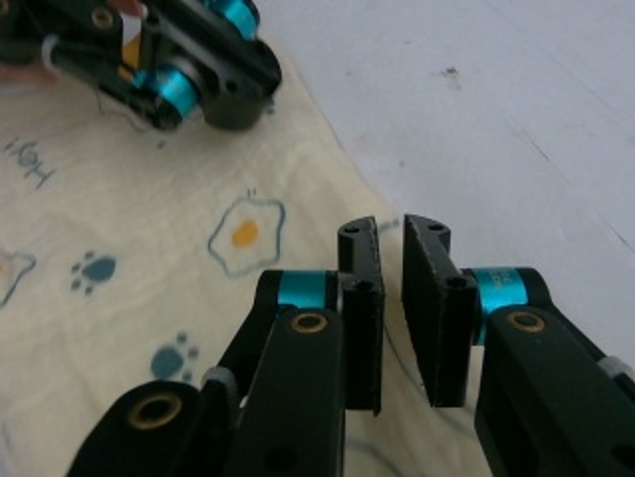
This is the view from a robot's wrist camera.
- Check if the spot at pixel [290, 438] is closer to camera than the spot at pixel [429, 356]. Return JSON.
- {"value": true}
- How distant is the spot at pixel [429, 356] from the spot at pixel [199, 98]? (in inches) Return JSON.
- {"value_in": 4.1}
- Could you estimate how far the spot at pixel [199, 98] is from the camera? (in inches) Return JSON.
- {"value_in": 5.3}
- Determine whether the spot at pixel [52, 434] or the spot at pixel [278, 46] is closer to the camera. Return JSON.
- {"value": "spot at pixel [52, 434]"}
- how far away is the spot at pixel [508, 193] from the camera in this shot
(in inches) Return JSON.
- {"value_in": 5.7}
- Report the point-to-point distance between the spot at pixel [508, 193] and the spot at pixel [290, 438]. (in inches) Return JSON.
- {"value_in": 4.9}
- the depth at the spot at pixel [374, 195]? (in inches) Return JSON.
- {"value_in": 6.0}
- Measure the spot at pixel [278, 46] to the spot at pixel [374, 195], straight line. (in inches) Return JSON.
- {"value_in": 3.8}
